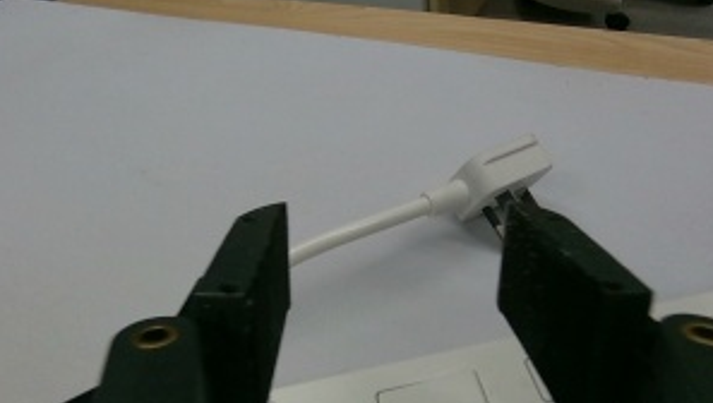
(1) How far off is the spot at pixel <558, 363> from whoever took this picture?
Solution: Maybe 8.4 centimeters.
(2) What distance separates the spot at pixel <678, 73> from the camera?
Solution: Estimated at 32.4 centimeters.
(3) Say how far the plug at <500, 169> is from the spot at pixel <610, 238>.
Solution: I get 5.7 centimeters.
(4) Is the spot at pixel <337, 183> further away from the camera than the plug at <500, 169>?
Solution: yes
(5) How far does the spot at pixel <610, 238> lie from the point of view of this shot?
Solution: That's 21.2 centimeters.
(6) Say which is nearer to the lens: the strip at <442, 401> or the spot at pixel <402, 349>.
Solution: The closer one is the strip at <442, 401>.
